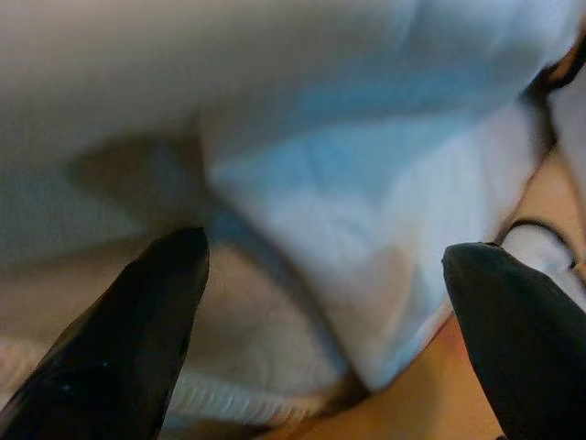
### Are the camera and point (152, 236) separated by more than 50 millimeters?
Yes

### Are the camera and the white sheet @ (365, 267) separated by more than 300 millimeters?
No

### Are the camera and point (222, 384) separated by more than 300 millimeters?
No

